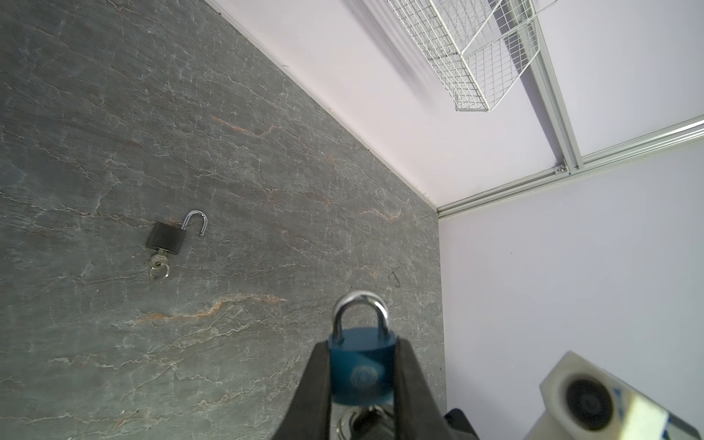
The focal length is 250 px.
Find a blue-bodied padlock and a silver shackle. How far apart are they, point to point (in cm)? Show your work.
Blue-bodied padlock: at (363, 347), depth ≈ 8.8 cm
Silver shackle: at (360, 297), depth ≈ 8.7 cm
Difference across the image ≈ 1.7 cm
Depth difference = 8.8 - 8.7 = 0.1 cm
Total distance = sqrt(difference across the image^2 + depth difference^2) = sqrt(1.7^2 + 0.1^2) = 1.7 cm
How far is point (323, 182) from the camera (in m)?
0.51
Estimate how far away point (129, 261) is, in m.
0.27
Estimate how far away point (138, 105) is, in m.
0.31
